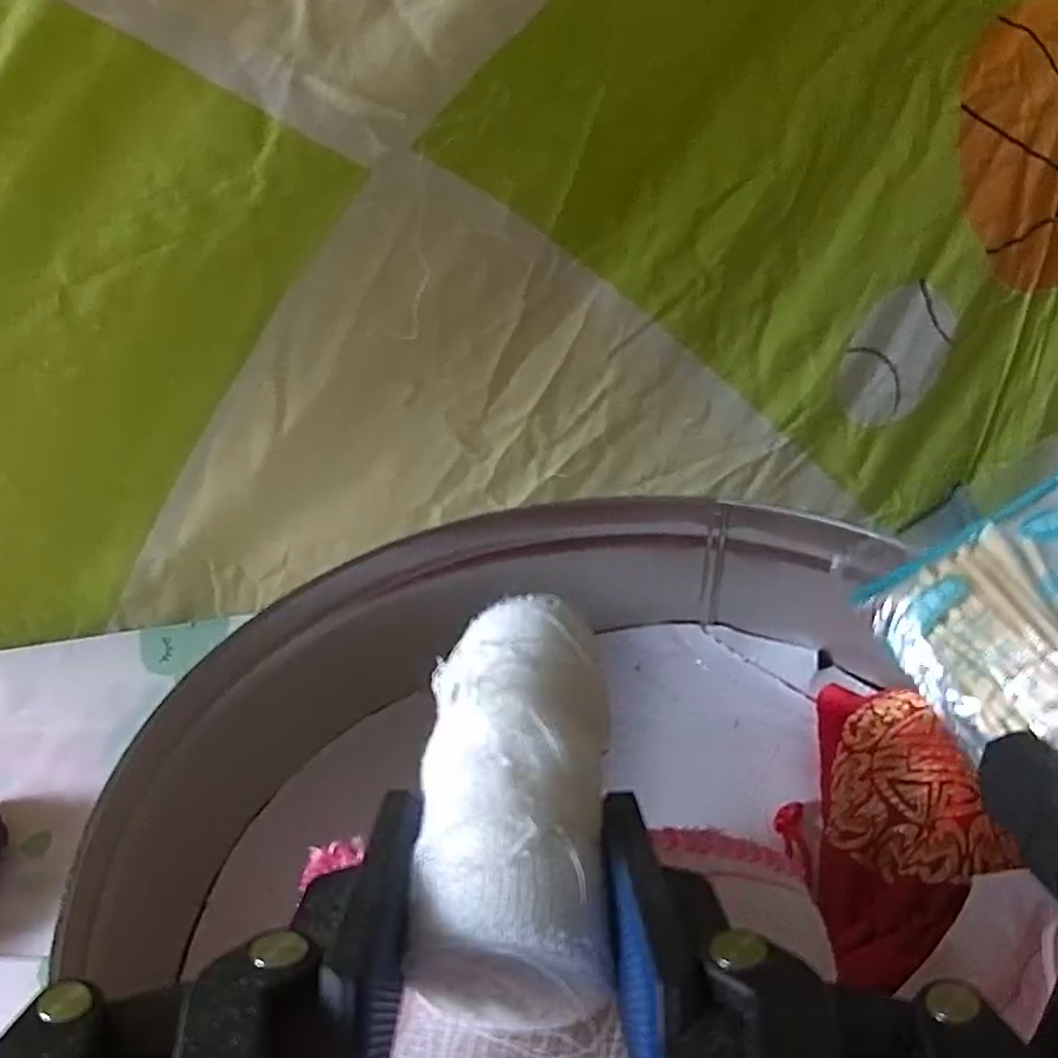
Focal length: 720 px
**Grasp planning: width of the gauze roll? A rough figure will do. Reply in plain English.**
The gauze roll: about 3 centimeters.

**Give me the range from the camera to the gauze roll. A rough figure will do. Reply in plain English.**
Depth: 9 centimeters.

